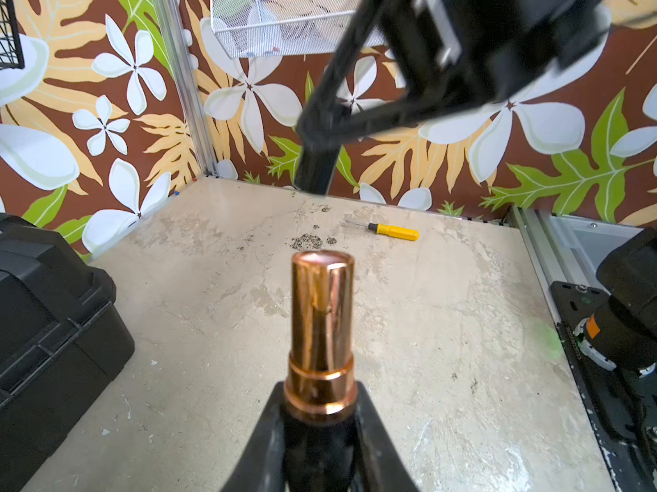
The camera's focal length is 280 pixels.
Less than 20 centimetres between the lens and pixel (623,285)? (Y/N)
N.

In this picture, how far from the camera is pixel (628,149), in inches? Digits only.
18.4

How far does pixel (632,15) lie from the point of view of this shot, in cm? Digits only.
38.1

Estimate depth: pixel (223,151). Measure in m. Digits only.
0.723

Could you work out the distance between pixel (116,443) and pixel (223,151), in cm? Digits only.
62.2

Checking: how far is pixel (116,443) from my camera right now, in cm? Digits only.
27.0

